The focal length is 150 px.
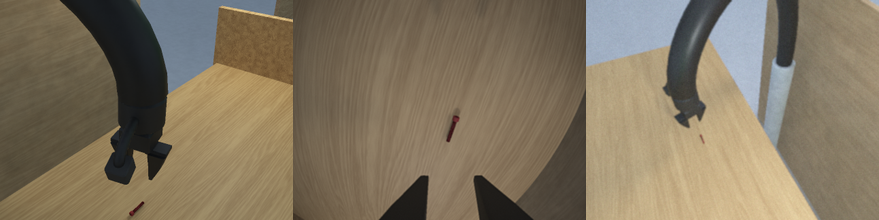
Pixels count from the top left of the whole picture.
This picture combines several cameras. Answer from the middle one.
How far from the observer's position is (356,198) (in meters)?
0.231

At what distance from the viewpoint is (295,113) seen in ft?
0.530

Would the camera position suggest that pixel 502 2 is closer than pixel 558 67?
Yes

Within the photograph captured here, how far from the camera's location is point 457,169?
0.202 m

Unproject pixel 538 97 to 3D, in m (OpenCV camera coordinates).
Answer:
(0.125, -0.015, 0.166)

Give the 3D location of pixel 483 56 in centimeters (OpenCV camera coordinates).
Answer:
(4.5, -5.6, 14.7)

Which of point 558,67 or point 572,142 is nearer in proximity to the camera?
point 558,67

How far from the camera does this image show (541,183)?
1.600ft

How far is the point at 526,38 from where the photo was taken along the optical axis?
0.456 ft

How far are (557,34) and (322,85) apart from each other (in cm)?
30.3

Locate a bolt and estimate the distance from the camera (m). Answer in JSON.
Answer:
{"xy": [452, 127], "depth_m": 0.170}

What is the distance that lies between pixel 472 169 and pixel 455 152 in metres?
0.042

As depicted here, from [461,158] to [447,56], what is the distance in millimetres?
129

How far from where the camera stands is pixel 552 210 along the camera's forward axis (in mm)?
370

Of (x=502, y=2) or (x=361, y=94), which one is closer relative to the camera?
(x=502, y=2)

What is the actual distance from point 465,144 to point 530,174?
0.151 meters

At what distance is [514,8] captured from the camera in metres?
0.126

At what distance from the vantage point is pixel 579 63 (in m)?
0.148
